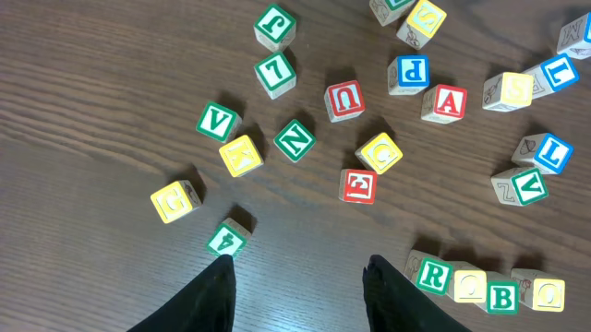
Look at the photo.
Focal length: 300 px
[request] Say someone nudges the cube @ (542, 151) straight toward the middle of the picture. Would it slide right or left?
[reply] left
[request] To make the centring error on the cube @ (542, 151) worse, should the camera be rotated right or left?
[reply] left
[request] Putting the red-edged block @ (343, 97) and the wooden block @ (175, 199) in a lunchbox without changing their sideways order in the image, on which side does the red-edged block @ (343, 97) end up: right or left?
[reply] right
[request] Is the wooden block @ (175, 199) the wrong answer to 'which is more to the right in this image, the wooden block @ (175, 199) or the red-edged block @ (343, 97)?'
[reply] yes
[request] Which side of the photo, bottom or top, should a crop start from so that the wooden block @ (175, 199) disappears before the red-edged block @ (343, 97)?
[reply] bottom
